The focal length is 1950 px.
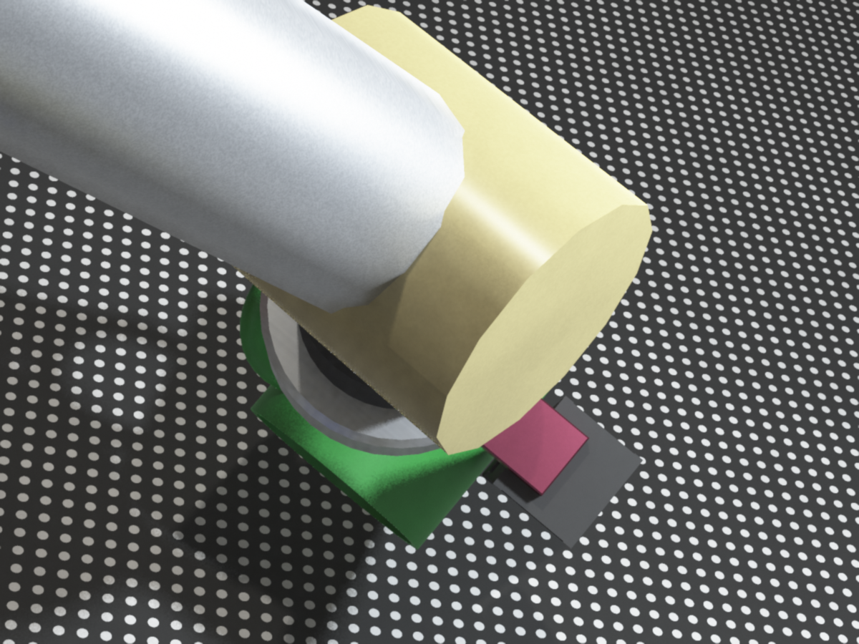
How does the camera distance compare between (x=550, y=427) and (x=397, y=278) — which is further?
(x=550, y=427)

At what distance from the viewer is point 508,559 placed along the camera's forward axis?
76.8 cm

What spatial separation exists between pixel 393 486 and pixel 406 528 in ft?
0.060

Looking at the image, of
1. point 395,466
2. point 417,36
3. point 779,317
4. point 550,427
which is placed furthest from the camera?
point 779,317

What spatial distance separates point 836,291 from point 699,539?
0.206 meters

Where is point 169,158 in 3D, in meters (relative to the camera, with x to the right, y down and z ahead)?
(-0.045, -0.028, 0.334)

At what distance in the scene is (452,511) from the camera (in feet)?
2.552

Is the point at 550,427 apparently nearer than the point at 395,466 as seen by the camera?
Yes

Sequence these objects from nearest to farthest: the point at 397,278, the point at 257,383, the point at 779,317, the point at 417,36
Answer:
the point at 397,278, the point at 417,36, the point at 257,383, the point at 779,317

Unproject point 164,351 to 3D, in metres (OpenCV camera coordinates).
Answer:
(-0.108, 0.012, 0.793)

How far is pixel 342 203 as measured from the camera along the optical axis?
0.364m

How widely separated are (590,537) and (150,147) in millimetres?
488

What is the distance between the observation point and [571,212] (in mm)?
385

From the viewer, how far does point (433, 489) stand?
0.673m

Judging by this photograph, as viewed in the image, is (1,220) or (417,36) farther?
(1,220)

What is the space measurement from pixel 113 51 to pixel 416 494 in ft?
1.224

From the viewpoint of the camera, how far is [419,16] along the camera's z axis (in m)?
1.024

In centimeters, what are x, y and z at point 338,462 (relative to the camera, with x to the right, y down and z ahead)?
(-3.1, 4.8, 65.9)

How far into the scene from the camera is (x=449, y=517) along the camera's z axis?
775 millimetres

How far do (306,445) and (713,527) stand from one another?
22.7 centimetres

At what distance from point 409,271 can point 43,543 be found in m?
0.360

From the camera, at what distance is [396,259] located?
0.382 metres

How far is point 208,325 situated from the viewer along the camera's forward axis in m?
0.812
